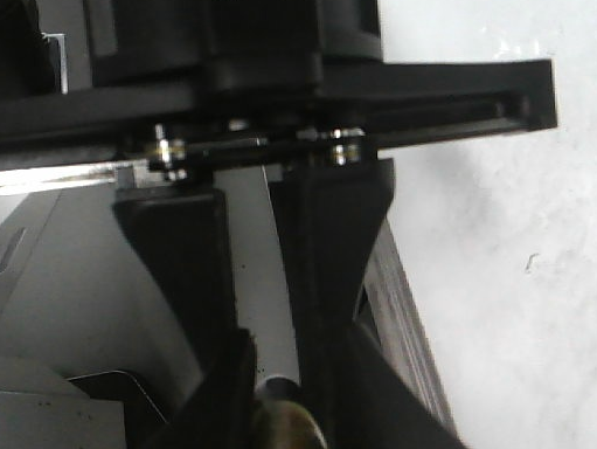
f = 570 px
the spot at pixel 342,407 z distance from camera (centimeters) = 8.4
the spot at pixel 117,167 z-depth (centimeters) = 13.2
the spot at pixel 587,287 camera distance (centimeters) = 22.1
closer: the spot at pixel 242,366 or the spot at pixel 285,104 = spot at pixel 242,366
